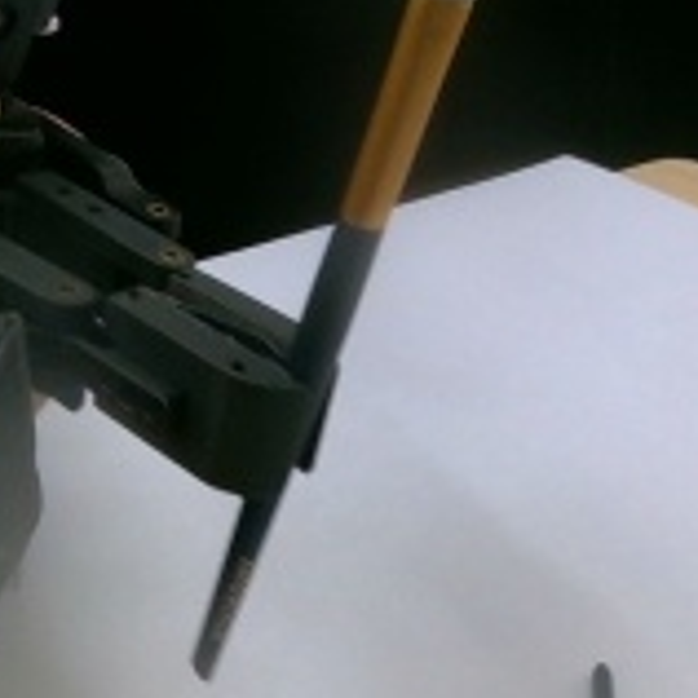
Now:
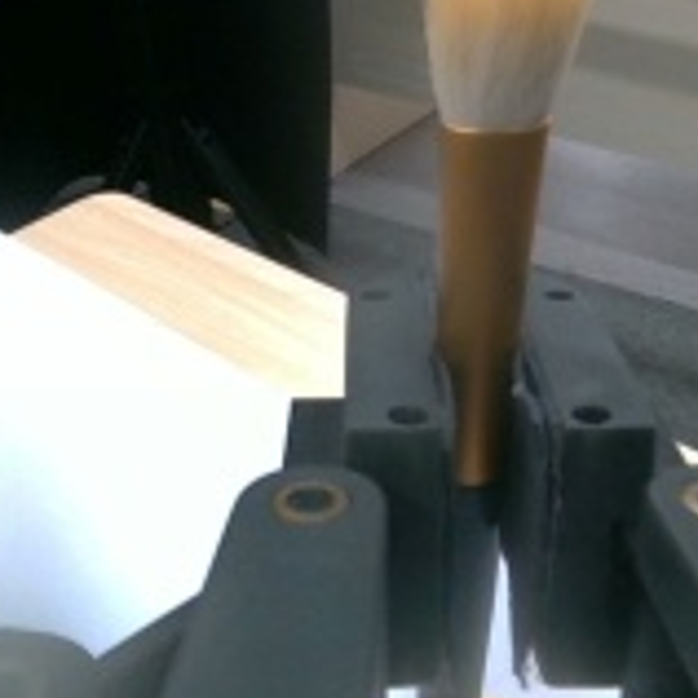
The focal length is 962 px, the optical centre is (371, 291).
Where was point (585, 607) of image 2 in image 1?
on the gripper
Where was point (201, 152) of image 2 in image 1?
hidden
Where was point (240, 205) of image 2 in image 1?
hidden
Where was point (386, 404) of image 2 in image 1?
on the gripper
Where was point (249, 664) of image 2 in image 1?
on the gripper
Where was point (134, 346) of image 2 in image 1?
out of view
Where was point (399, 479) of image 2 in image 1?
on the gripper
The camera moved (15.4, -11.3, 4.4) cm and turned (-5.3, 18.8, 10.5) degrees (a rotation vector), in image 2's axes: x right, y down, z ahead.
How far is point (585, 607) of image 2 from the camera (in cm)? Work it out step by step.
Same point in image 1: it moves with the camera, so can't triangulate
Estimated depth ~ 8.0 cm
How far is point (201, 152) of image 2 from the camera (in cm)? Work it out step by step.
Same point in image 1: hidden, so can't triangulate
Estimated depth ~ 148.6 cm
